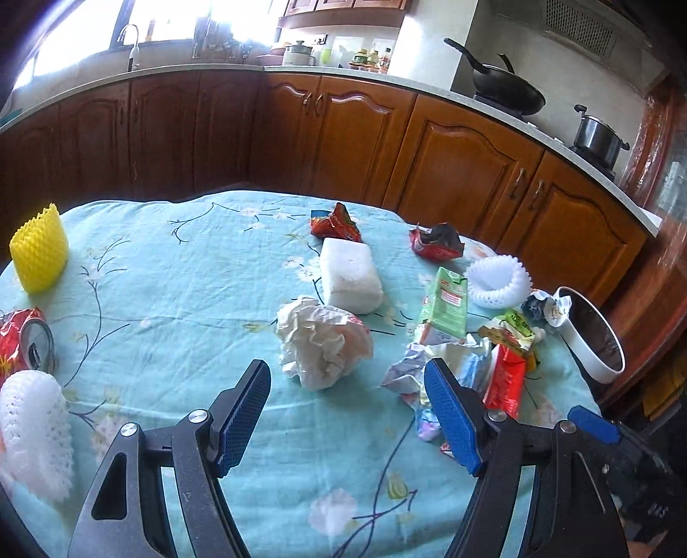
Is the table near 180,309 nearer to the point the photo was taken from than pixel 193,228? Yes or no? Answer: Yes.
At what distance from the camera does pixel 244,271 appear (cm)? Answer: About 28.0 cm.
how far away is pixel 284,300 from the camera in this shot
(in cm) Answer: About 26.4 cm.
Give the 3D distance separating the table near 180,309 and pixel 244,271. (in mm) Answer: About 84 mm.
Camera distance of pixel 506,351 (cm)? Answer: About 20.1 cm.
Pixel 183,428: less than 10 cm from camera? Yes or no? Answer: Yes.
